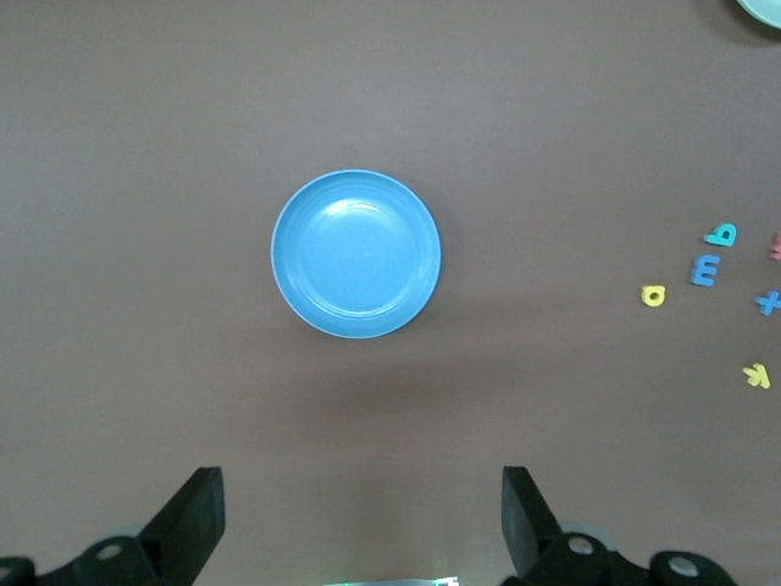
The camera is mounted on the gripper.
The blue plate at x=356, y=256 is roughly 7.7 inches across.
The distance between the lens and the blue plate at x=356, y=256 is 22.4 inches.
